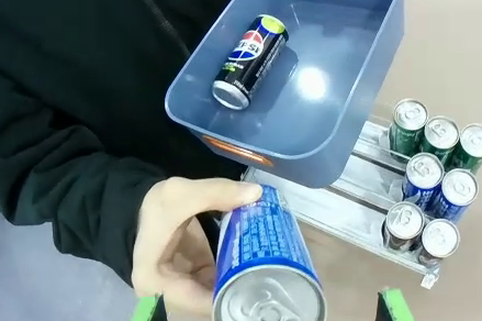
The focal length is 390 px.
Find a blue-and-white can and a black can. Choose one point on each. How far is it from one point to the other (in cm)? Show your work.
Blue-and-white can: at (269, 310), depth ≈ 17.9 cm
Black can: at (241, 75), depth ≈ 44.4 cm
Gap across the image ≈ 18.3 cm
Depth gap = 44.4 - 17.9 = 26.5 cm
Distance = sqrt(gap across the image^2 + depth gap^2) = sqrt(18.3^2 + 26.5^2) = 32.2 cm
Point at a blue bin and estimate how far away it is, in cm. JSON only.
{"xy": [296, 132], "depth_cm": 45.9}
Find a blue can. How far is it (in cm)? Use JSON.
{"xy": [423, 170], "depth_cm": 51.6}
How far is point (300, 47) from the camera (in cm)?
50.6
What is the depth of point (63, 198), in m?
0.36
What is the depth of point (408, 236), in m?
0.51
